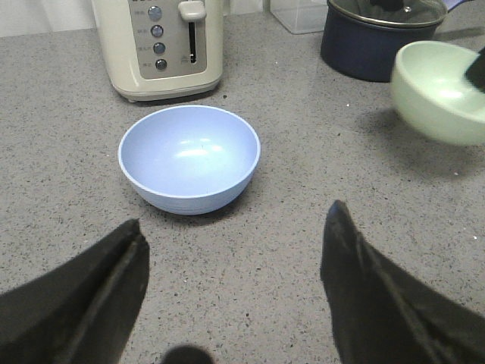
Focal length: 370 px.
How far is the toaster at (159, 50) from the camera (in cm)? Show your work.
Physical size ≈ 14.6 cm
Edges: (102, 50), (222, 50)
Size in the image = 222 − 102 = 120 px
Depth = focal length × physical size / size in the image = 370 × 14.6 / 120 = 45.0 cm
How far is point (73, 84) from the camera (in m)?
0.526
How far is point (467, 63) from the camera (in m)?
0.410
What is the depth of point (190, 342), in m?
0.279
